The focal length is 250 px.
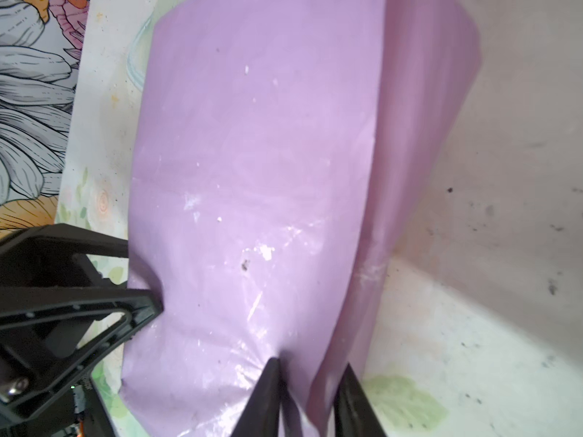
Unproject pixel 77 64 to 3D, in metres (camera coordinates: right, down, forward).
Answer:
(-0.381, -0.258, 0.480)

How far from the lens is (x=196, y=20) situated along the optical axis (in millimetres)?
111

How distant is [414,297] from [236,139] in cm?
11.9

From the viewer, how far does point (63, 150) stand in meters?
0.511

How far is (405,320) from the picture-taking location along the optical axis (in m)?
0.133

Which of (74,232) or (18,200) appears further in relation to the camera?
(18,200)

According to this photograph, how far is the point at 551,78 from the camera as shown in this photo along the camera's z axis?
0.104 meters

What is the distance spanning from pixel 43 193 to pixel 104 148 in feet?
0.864

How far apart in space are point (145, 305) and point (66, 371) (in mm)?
49

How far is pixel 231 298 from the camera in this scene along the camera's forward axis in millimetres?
105

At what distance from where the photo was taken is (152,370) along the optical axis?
136mm

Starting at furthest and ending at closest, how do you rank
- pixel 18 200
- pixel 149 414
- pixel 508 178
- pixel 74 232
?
pixel 18 200 → pixel 74 232 → pixel 149 414 → pixel 508 178

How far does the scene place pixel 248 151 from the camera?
0.095 metres

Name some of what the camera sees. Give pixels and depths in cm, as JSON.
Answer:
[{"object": "paper", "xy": [247, 170], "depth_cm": 9.5}]

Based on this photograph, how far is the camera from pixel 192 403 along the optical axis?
0.395ft

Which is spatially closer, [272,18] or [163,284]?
[272,18]

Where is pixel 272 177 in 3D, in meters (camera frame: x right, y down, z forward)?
(-0.006, -0.013, 0.089)

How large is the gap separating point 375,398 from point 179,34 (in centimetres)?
20.8
